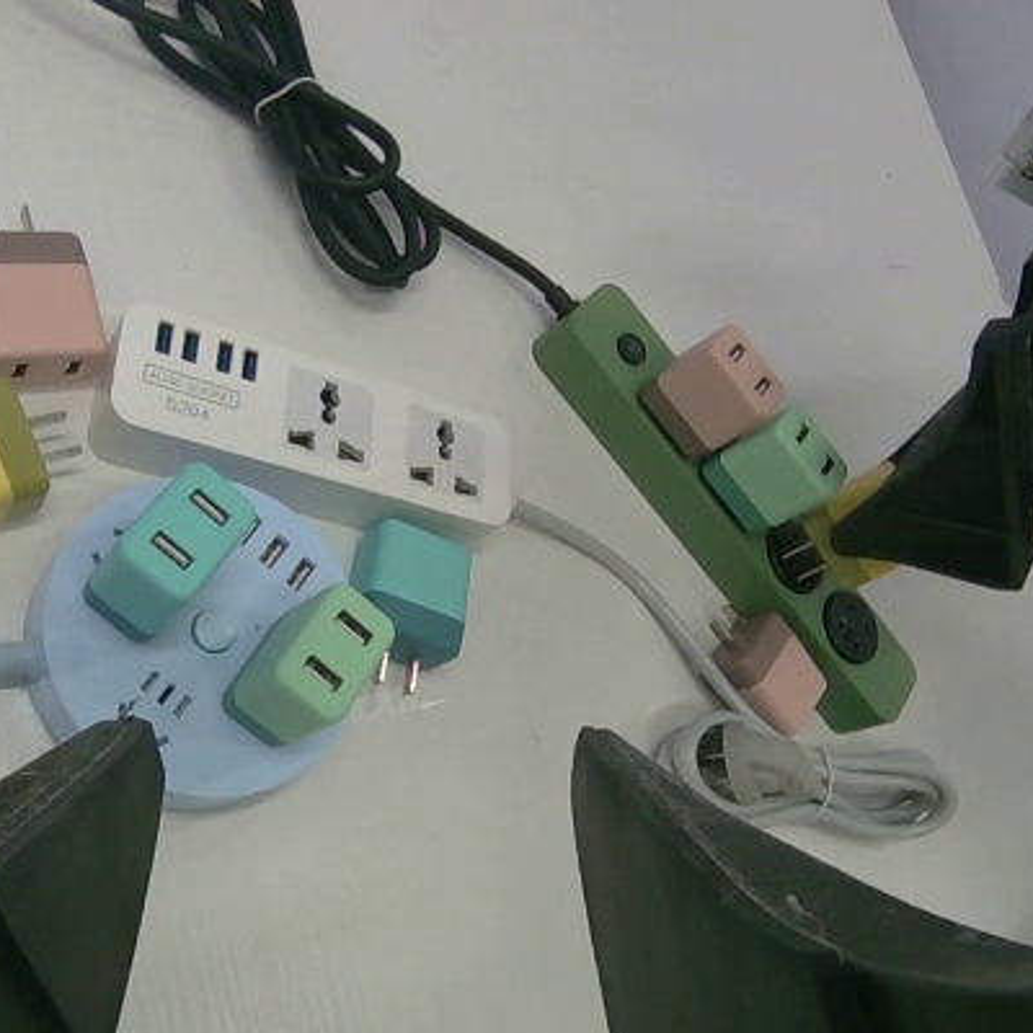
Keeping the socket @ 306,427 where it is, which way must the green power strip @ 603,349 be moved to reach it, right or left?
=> left
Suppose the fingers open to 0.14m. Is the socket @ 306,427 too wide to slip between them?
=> no
